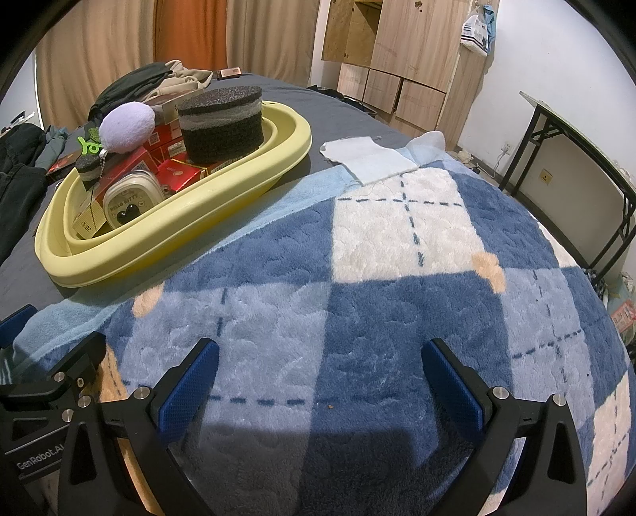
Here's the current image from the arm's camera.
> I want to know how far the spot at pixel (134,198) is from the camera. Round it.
12 cm.
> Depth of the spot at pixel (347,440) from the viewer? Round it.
7 cm.
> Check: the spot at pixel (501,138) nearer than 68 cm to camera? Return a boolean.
False
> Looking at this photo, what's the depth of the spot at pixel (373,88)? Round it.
136 cm.
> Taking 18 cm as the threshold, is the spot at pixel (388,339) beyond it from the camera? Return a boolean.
False
